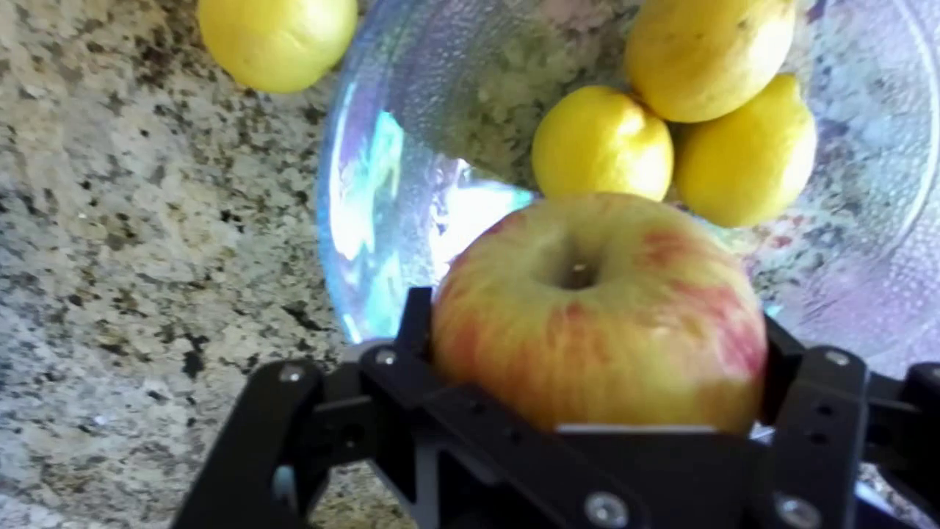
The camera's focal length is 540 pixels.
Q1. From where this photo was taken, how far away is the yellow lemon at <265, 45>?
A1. Around 213 millimeters.

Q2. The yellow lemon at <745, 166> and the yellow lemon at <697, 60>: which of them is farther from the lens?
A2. The yellow lemon at <745, 166>, by depth.

